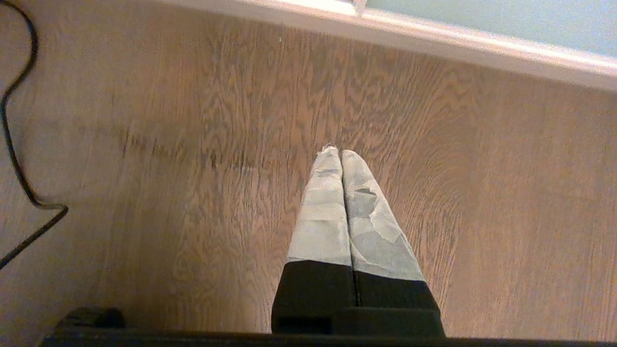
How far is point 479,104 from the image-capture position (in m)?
0.632

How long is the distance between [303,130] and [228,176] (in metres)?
0.173

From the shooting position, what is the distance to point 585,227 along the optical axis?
0.649m

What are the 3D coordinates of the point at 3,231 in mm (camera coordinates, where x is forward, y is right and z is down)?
(588, -591, 107)

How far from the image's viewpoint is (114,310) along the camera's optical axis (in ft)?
1.914

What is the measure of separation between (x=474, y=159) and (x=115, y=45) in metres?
0.749

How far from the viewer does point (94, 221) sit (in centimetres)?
59.7

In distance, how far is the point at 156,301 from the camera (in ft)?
1.988

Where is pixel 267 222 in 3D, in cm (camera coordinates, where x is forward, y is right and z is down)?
(61.4, -8.5, 9.4)

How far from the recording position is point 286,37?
61.0 cm

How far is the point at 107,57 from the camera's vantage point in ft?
1.944

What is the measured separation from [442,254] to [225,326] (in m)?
0.463

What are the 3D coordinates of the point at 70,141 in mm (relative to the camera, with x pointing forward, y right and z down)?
(592, -465, -66)

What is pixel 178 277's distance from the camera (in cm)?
60.7

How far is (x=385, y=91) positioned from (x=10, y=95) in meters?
0.726

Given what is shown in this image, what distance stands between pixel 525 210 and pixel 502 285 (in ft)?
0.543

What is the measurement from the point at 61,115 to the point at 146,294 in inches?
15.12

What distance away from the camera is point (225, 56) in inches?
23.78
